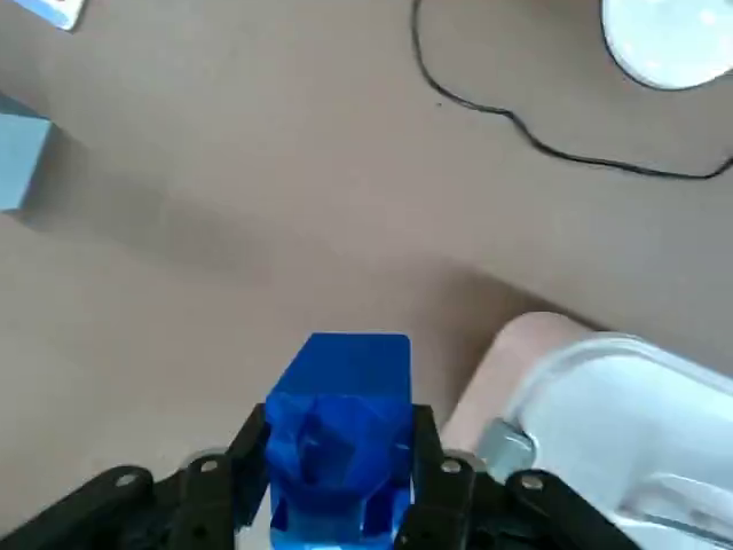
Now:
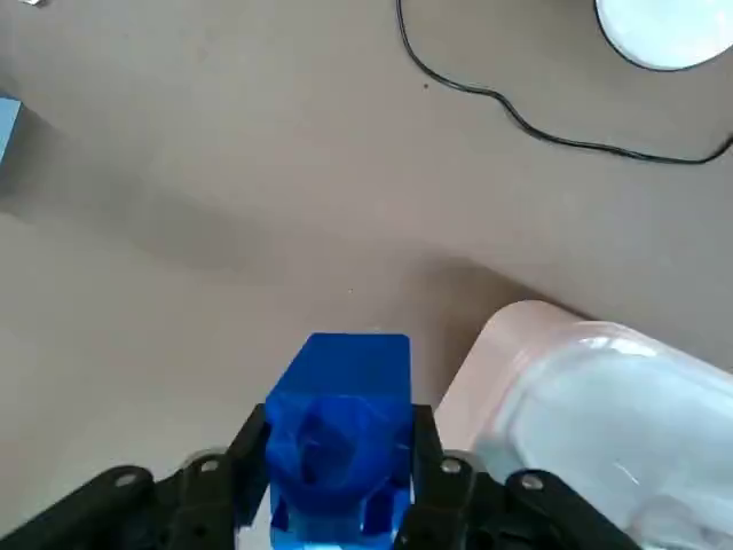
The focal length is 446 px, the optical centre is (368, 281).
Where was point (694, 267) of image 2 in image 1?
[700, 279]
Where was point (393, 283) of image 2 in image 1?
[406, 294]
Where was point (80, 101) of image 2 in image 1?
[108, 119]
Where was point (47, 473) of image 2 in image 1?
[66, 479]
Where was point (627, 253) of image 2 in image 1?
[634, 266]
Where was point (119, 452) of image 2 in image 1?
[136, 458]
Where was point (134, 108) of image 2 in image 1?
[159, 125]
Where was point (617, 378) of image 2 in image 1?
[627, 387]
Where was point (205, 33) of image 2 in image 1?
[228, 55]
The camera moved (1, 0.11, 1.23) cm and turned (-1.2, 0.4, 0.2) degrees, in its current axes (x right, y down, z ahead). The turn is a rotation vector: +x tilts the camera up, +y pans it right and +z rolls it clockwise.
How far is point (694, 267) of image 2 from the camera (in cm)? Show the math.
Same point in image 1: (700, 279)
Lens distortion: small
Without the rotation = (700, 279) rotated by (1.2, -0.4, -0.2) degrees = (695, 269)
Shift in y = 269 - 267 = 2 px, too small to triangulate
Depth ≈ 42.0 cm
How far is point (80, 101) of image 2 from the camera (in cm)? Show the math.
Same point in image 1: (108, 119)
Lens distortion: small
Without the rotation = (108, 119) rotated by (1.2, -0.4, -0.2) degrees = (101, 109)
Shift in x = 101 - 80 = 21 px
Pixels from centre = 101 - 368 = -267 px
Depth = (focal length * move right - pixels from centre * move ahead) / shift = (446 * 1 - (-267) * 1.23) / 21 = (446 - (-328.41)) / 21 = 774.41 / 21 = 36.9 cm
